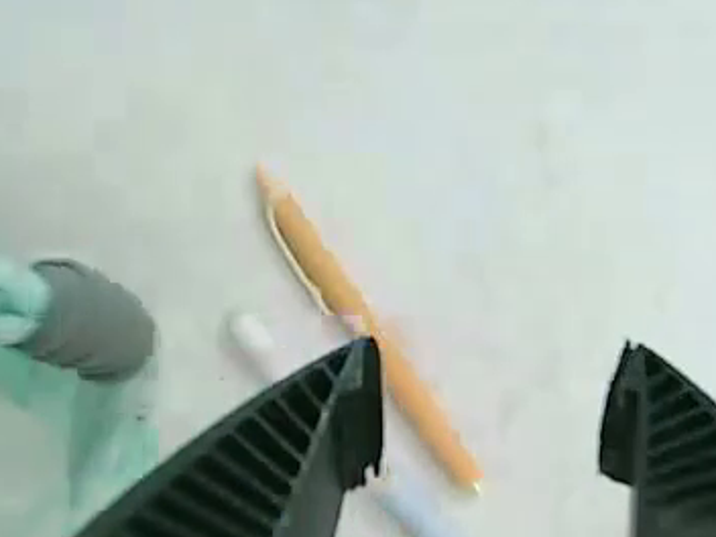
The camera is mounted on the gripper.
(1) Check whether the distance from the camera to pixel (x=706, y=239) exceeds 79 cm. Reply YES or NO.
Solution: NO
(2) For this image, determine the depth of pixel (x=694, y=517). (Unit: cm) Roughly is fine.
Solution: 9 cm from the camera.
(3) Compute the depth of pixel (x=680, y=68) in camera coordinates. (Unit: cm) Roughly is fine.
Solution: I'd say 37 cm.
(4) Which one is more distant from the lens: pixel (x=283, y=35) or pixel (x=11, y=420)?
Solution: It's pixel (x=283, y=35).
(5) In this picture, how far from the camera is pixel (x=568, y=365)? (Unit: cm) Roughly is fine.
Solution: 33 cm from the camera.
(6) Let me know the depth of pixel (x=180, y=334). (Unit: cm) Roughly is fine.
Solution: About 34 cm from the camera.
